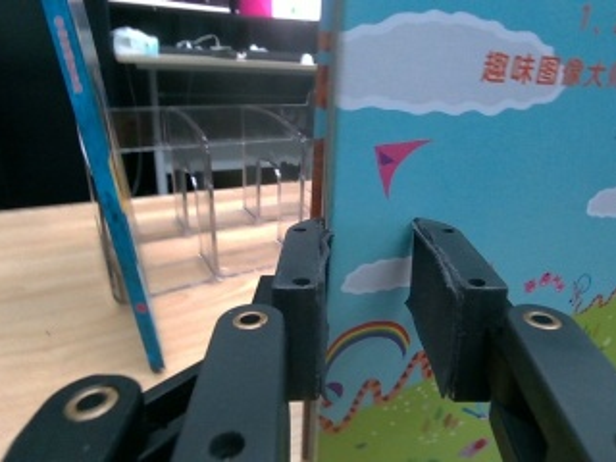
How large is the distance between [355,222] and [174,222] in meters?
0.408

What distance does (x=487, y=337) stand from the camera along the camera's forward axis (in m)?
0.071

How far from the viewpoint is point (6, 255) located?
1.284ft

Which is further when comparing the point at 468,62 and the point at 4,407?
the point at 4,407

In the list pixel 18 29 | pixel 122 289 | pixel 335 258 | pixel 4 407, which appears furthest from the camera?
pixel 18 29

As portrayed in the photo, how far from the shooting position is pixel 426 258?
0.285ft

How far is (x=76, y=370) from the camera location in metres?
0.268

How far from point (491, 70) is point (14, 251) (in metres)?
0.439

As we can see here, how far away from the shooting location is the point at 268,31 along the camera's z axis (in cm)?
188.6

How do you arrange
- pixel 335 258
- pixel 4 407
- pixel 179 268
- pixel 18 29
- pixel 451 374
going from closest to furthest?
pixel 451 374
pixel 335 258
pixel 4 407
pixel 179 268
pixel 18 29

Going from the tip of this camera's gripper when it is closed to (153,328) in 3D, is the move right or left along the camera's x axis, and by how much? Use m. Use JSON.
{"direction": "left", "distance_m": 0.107}

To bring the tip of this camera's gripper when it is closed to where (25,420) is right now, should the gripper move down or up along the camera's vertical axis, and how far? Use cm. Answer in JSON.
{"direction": "down", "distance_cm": 9.6}

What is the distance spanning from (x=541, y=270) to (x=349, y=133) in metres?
0.077

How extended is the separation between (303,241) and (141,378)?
0.725 ft

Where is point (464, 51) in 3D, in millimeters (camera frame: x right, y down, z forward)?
(34, -39, 89)

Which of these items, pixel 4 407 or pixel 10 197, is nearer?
pixel 4 407

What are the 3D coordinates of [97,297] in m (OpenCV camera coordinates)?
(-0.167, 0.053, 0.339)

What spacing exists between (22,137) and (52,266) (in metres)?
1.596

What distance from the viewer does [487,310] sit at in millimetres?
70

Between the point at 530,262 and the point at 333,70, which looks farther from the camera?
the point at 530,262

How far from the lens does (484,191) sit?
0.099 m

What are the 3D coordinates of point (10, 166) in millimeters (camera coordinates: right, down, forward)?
(-1185, -258, 1725)

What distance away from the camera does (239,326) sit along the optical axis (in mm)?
66

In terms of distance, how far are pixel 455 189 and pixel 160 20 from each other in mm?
1911

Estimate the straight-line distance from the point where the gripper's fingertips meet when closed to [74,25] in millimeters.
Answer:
161

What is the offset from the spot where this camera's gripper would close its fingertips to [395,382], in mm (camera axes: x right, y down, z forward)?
(9, 34, 2)

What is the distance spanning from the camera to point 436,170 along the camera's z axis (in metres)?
0.095
